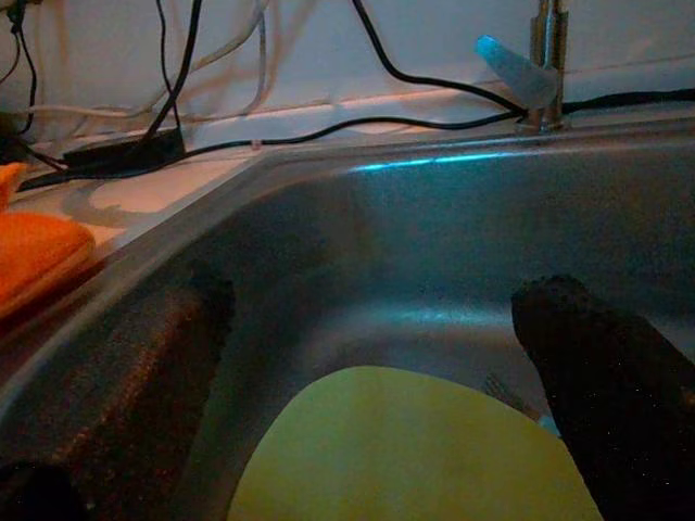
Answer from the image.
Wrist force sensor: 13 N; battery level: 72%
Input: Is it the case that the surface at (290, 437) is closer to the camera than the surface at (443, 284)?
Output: Yes
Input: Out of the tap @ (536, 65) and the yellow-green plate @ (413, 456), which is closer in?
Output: The yellow-green plate
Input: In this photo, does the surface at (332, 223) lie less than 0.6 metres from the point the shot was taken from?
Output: Yes
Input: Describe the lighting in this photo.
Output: The lighting is dim and uneven, with deep shadows and a bluish glare on the metal.
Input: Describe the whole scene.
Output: The camera looks down into a metal sink with a large rounded yellow-green item in it, while two dark gripper fingers reach in from the sides. Behind the sink, black and pale cables run along a light-coloured wall near a tap. Something bright orange sits on the counter at the left.
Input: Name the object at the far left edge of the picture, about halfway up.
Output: It is a bright orange, soft-looking item, possibly a cloth or sponge.
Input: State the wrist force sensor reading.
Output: 13 N
